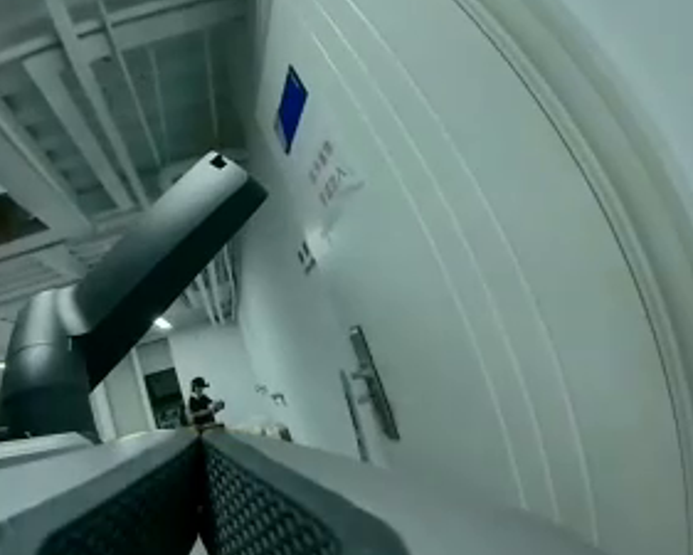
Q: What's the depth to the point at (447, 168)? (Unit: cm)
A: 63.0 centimetres
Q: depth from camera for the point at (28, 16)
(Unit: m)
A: 0.865 metres
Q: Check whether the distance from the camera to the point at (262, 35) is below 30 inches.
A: Nope
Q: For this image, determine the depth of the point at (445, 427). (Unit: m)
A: 0.859 metres
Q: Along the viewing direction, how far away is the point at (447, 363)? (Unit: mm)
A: 796 millimetres
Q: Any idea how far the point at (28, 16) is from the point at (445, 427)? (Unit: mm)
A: 1936 millimetres
